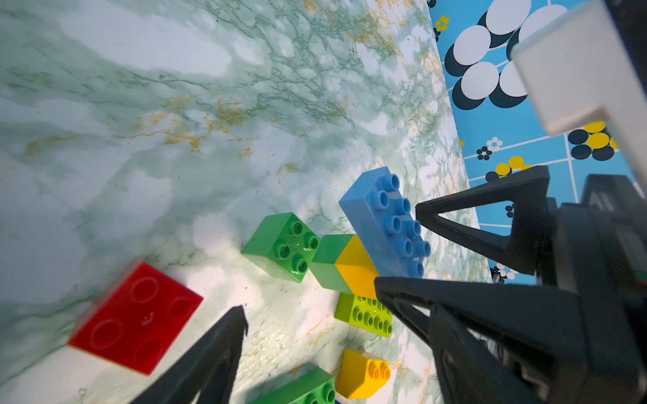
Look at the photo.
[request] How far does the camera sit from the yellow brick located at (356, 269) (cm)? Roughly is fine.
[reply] 16 cm
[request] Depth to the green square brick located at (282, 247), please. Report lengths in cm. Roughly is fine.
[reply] 15 cm
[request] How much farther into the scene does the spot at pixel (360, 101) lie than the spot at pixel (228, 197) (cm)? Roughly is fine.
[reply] 11 cm
